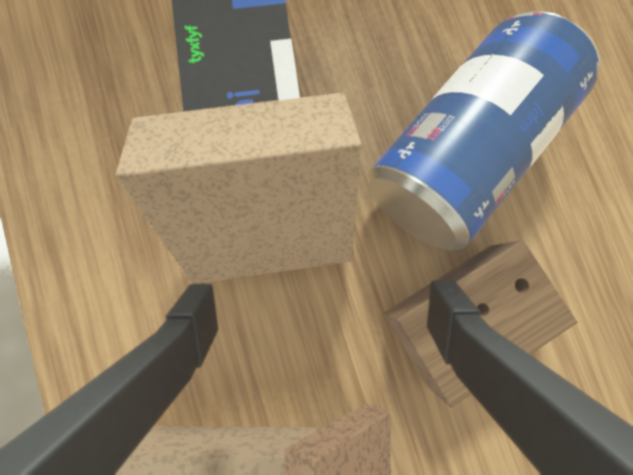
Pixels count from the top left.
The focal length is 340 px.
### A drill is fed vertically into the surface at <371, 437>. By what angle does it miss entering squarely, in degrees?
51°

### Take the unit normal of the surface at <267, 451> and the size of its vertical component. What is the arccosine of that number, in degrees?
90°

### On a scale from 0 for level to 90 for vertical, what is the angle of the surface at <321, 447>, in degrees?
90°

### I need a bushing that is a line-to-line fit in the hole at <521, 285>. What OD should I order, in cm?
0.8 cm

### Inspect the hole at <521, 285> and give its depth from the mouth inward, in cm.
0.9 cm

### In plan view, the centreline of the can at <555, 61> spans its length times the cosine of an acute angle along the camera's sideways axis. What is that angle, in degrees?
49°

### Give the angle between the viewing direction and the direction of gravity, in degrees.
7°

